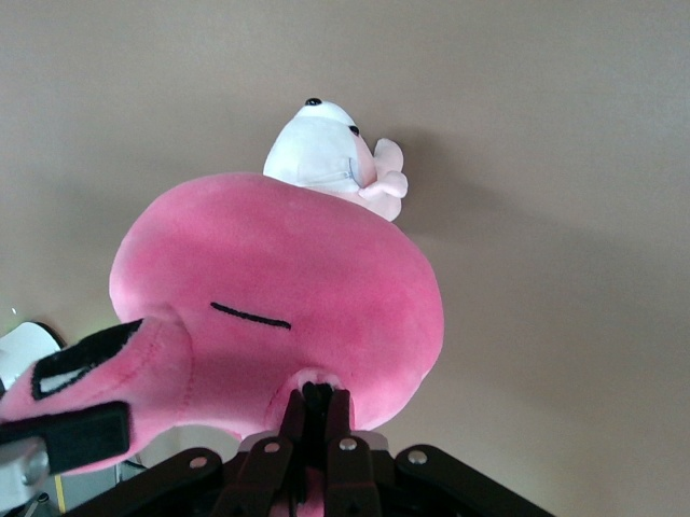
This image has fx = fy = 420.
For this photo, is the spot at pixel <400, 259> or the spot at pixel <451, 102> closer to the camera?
The spot at pixel <400, 259>

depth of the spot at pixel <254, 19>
50cm

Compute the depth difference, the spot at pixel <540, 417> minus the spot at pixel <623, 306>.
8cm

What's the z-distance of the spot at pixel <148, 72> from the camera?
57cm

